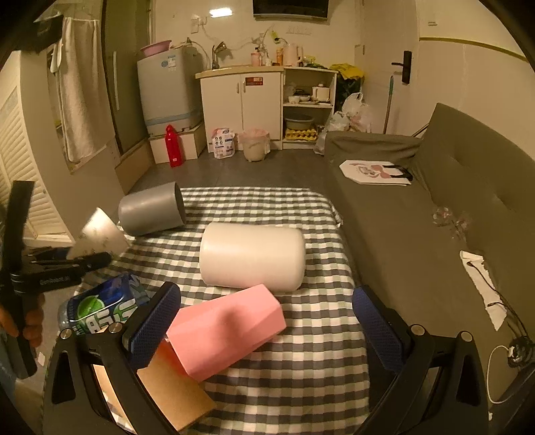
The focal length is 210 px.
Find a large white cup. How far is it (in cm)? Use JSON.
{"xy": [252, 257], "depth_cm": 18.9}
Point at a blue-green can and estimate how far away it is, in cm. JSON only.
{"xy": [100, 307], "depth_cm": 13.3}
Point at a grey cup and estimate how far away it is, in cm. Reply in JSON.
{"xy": [152, 212], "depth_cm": 26.6}
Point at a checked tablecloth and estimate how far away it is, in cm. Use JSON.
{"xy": [261, 200], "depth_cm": 36.3}
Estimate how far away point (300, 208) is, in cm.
34.2
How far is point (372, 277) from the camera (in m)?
0.53
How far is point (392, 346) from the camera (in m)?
0.06
